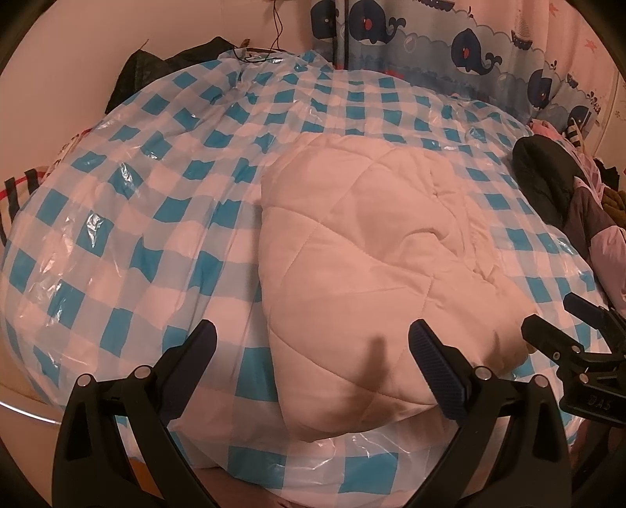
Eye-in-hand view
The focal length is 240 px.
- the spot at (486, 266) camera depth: 9 inches
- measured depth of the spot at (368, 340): 6 inches
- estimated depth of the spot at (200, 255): 12 inches
